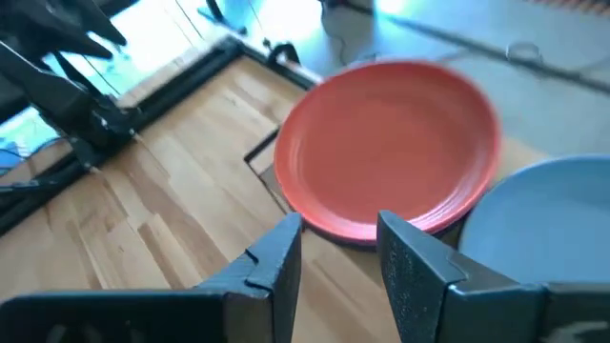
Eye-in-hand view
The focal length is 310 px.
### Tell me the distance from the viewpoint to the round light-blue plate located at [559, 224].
It's roughly 23.3 centimetres from the lens.

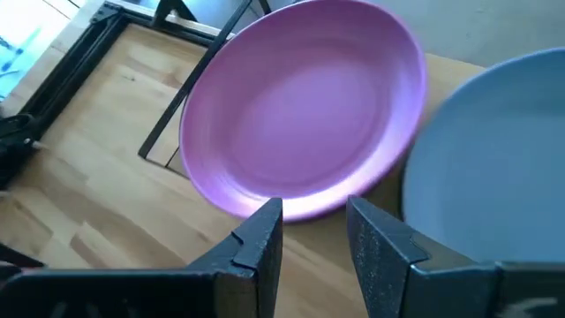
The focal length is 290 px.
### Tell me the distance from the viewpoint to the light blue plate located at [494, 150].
It's roughly 19.0 centimetres from the lens.

